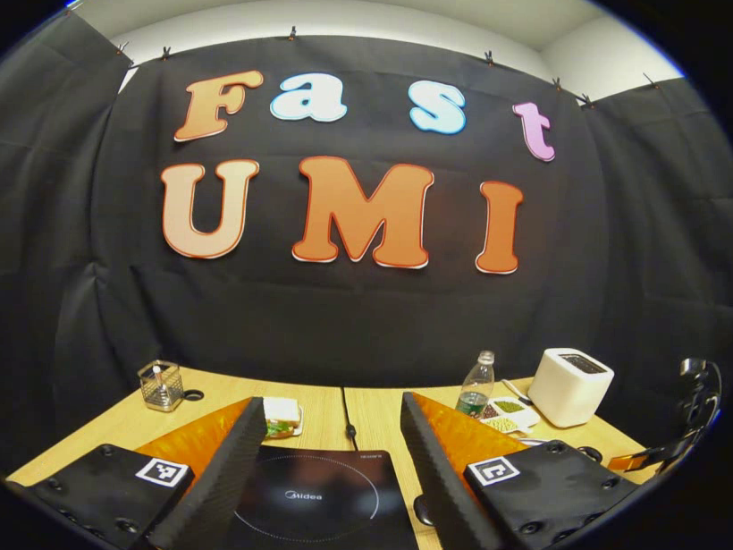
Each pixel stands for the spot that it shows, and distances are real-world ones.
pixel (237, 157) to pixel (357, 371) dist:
774 mm.
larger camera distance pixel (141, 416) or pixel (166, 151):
Pixel (166, 151).
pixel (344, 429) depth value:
526 mm.
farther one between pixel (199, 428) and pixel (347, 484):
Pixel (347, 484).
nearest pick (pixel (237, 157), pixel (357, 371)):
Pixel (237, 157).
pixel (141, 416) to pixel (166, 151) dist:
847 mm.
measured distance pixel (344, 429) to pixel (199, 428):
527 mm.
